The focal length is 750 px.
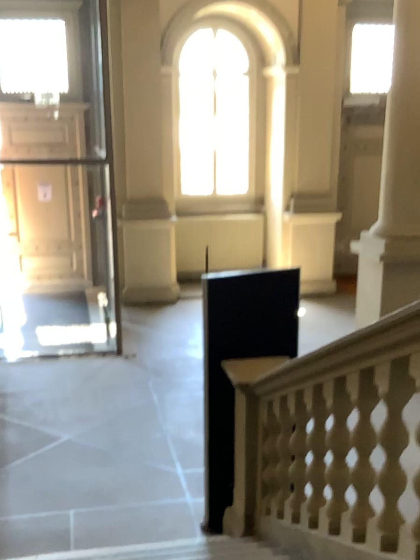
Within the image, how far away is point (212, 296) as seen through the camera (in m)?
4.94

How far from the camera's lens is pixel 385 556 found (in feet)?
8.98

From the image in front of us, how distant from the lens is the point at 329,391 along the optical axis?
10.9 feet

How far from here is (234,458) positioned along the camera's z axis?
4785 mm

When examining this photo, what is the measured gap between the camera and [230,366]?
4604 millimetres

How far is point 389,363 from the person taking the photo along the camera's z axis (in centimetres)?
268

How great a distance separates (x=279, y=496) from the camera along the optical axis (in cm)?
417

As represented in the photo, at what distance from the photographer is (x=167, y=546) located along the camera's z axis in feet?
12.7

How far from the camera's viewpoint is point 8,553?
172 inches

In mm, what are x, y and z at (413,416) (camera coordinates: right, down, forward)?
(705, 472, 2586)
